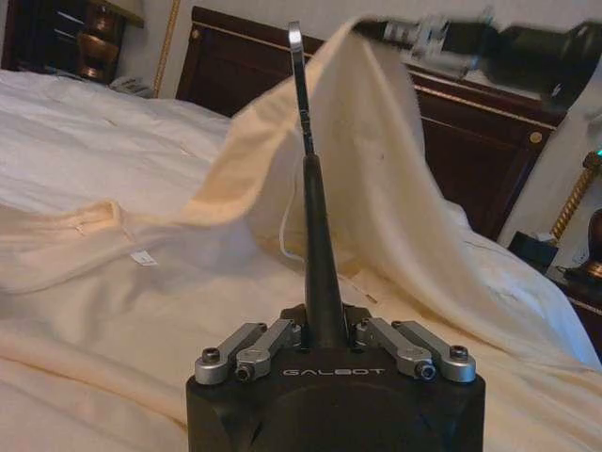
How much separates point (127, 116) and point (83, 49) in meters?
1.497

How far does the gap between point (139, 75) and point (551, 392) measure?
8.758 ft

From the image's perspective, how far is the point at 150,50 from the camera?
91.46 inches

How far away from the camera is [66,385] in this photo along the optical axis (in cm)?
19.7

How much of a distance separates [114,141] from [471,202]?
1465 mm

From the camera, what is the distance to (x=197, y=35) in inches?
82.60

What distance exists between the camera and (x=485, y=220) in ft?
5.451

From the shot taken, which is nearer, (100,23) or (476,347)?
(476,347)

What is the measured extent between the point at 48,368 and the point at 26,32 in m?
3.629

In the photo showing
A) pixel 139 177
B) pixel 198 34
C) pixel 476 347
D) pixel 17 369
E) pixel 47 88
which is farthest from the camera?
pixel 198 34

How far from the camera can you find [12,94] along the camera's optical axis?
958 mm

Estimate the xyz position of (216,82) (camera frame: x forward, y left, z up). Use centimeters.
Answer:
(211.6, 49.3, 85.2)

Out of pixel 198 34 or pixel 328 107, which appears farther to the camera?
pixel 198 34

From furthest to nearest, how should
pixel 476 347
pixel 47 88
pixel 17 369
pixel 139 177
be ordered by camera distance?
pixel 47 88 > pixel 139 177 > pixel 476 347 > pixel 17 369

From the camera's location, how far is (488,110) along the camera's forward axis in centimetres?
157.8

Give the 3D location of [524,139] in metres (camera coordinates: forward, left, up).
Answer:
(1.543, -0.929, 0.383)

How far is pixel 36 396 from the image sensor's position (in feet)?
0.607

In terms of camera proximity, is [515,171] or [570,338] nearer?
[570,338]

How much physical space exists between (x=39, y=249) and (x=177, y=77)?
7.392ft

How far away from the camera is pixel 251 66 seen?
2.015 meters

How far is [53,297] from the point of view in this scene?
0.257m

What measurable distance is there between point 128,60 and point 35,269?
259.8 centimetres

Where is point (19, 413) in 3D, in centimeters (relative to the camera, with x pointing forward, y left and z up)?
(17.4, 13.4, -8.6)
